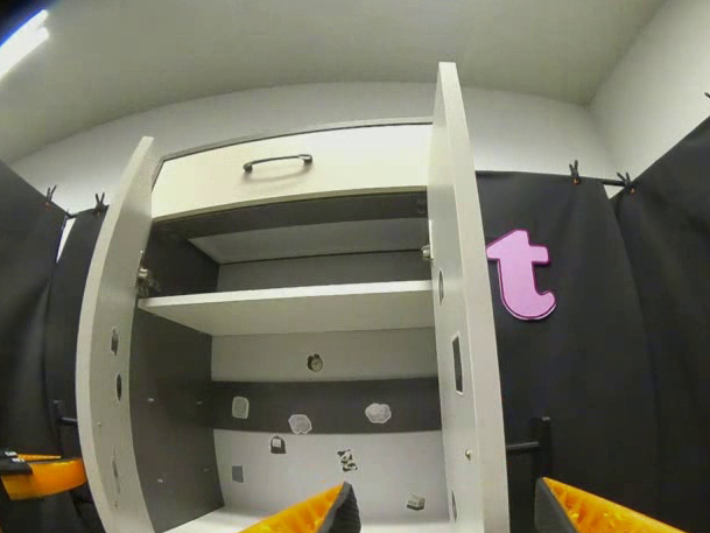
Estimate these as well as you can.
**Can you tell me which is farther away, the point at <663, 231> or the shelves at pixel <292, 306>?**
the point at <663, 231>

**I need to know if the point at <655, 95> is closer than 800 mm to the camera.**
no

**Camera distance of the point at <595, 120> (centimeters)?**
203.6 cm

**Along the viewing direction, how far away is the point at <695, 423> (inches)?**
21.9 in

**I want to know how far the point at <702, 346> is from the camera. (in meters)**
0.606 m

